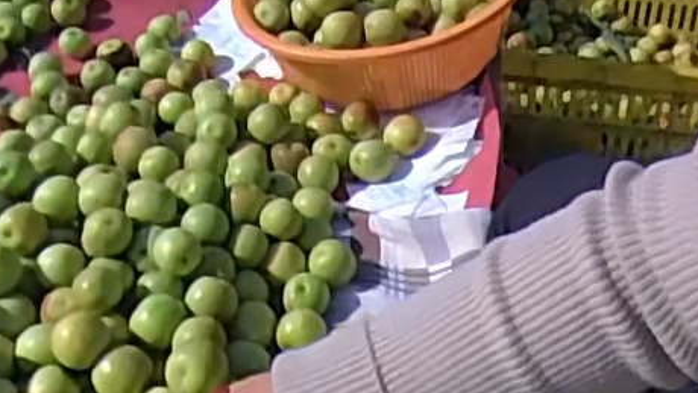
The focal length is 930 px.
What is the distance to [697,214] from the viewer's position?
13.57 inches

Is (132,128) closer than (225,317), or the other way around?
(225,317)

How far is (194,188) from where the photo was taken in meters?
0.678

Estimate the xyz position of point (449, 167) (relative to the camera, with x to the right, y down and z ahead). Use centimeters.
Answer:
(8.3, -2.4, 75.3)

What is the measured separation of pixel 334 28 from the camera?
32.16 inches

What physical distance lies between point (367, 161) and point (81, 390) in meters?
0.288

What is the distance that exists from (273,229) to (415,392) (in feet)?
0.979

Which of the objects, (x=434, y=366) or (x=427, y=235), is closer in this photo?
(x=434, y=366)

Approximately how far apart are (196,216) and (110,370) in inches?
4.98

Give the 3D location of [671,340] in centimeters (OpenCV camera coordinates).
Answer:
(13.0, 5.8, 37.1)

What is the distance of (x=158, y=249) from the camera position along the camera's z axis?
0.630 metres

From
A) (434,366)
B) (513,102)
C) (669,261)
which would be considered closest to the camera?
(669,261)

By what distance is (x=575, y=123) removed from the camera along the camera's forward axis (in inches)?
44.72

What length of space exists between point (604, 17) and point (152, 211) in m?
0.899

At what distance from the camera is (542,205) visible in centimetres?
65.8

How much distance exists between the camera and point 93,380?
58.0 centimetres

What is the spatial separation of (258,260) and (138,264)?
3.21 inches

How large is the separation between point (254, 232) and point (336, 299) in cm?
7.5

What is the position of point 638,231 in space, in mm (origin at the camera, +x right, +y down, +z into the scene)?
(116, 14, 366)

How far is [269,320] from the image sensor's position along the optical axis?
2.081ft

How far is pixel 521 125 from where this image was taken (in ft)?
3.814

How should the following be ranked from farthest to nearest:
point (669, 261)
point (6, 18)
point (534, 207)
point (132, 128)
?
1. point (6, 18)
2. point (132, 128)
3. point (534, 207)
4. point (669, 261)

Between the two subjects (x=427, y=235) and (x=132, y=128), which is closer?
(x=427, y=235)
